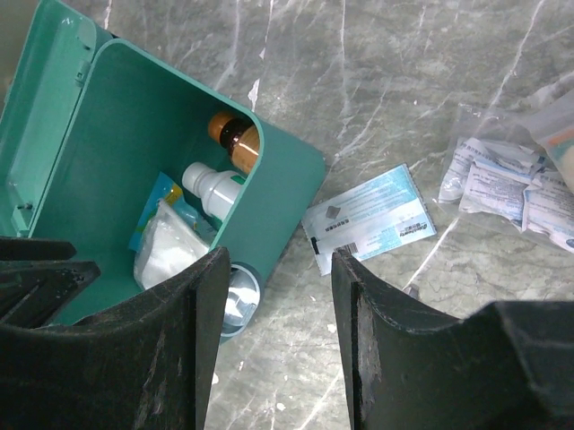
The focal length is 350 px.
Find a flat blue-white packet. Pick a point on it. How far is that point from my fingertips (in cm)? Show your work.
Where the fingertips would meet: at (286, 252), depth ~ 14.9 cm
Flat blue-white packet: at (369, 218), depth ~ 28.8 cm
Ahead = object depth - fingertip depth = 28.8 - 14.9 = 13.9 cm
Right of the fingertips ~ 6.5 cm
Down from the fingertips ~ -1.2 cm
Total distance = sqrt(ahead**2 + right**2 + down**2) = sqrt(13.9**2 + 6.5**2 + (-1.2)**2) = 15.4 cm
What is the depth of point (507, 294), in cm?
25.2
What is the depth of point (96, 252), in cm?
34.1
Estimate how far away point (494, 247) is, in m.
0.255
